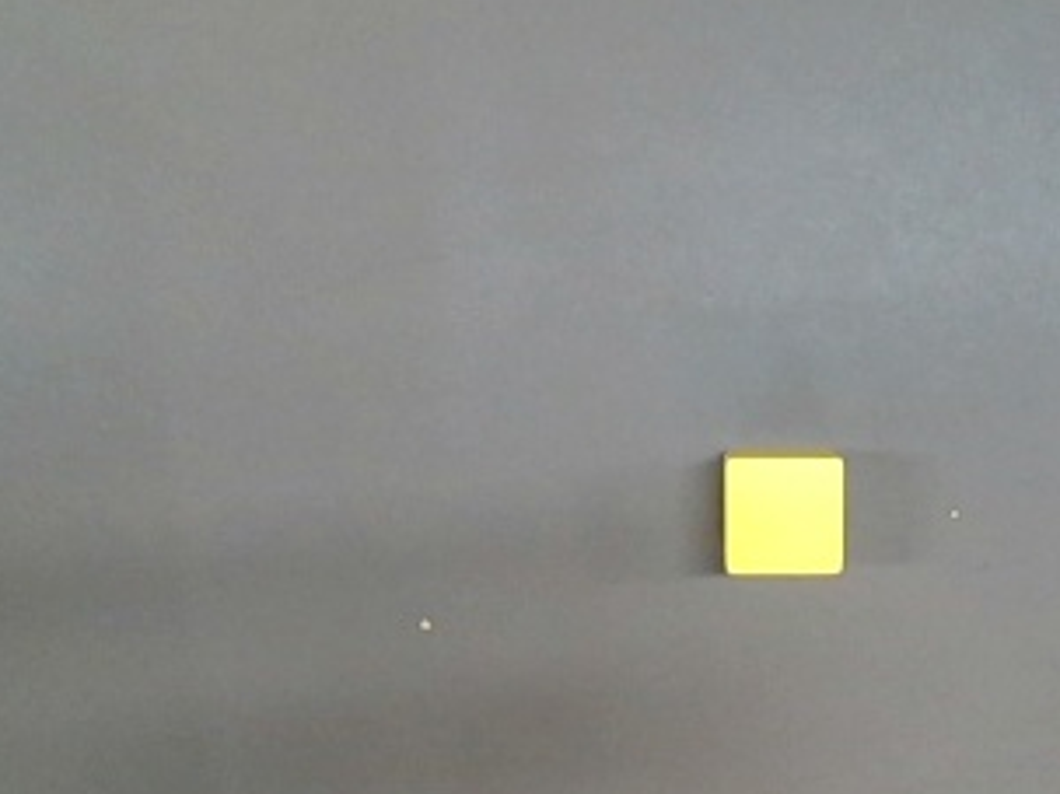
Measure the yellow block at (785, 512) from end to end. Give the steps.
Physical size ≈ 5.2 cm
Edges: (785, 452), (785, 575)
Apparent size = 575 - 452 = 123 px
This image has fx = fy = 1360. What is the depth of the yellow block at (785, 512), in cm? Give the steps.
Distance from the camera = focal length × physical size / apparent size = 1360 × 5.2 / 123 = 57.5 cm
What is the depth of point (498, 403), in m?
0.612
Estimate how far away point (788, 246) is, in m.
0.602
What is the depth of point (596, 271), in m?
0.605
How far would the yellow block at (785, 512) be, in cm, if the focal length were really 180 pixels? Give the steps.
Distance from the camera = focal length × physical size / apparent size = 180 × 5.2 / 123 = 7.6 cm
